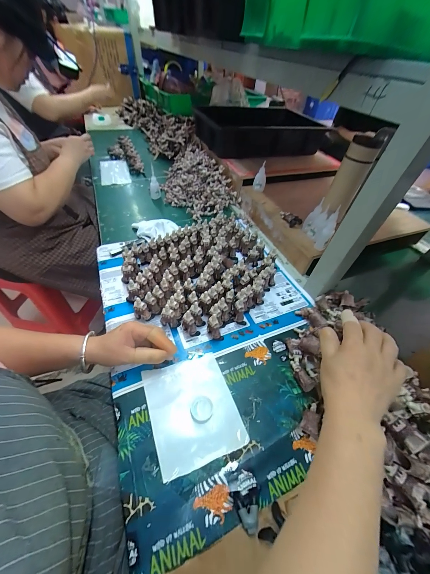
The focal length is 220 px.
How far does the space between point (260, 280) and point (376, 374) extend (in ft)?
0.81

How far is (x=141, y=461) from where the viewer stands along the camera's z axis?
0.924 ft

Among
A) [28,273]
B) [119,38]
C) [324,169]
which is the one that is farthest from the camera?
[119,38]

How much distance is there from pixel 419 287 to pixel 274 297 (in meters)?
0.50

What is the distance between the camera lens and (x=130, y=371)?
1.185ft

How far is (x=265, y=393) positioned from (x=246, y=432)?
63 mm

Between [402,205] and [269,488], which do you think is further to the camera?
[402,205]

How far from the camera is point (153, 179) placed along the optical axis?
0.70m

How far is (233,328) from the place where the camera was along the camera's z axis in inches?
16.80

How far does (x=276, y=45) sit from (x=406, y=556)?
765 millimetres

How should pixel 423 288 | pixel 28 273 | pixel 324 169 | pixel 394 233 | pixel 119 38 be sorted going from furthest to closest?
pixel 119 38 > pixel 324 169 > pixel 28 273 > pixel 423 288 > pixel 394 233

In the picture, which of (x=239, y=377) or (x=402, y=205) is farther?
(x=402, y=205)

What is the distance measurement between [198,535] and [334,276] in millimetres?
438

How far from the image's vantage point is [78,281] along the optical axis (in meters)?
0.85

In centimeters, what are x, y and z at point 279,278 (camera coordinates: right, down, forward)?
(15.4, -2.0, 52.9)

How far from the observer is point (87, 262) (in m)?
0.81

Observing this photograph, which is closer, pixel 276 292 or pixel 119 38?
pixel 276 292

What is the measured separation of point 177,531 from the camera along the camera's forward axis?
0.810ft

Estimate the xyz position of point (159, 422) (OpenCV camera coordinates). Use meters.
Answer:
(-0.079, 0.192, 0.311)

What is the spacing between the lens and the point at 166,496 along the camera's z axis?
264 millimetres

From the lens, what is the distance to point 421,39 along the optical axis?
295 mm

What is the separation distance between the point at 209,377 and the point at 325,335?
18.9 cm

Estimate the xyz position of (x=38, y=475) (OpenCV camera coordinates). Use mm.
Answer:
(-154, 164, 192)
